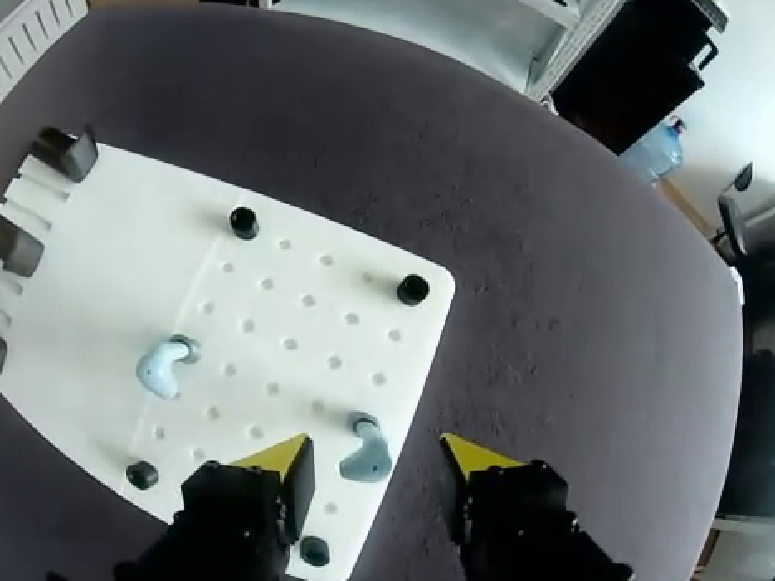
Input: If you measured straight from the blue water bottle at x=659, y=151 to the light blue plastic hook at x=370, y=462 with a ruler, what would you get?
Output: 163.1 centimetres
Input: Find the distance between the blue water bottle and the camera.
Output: 101.2 centimetres
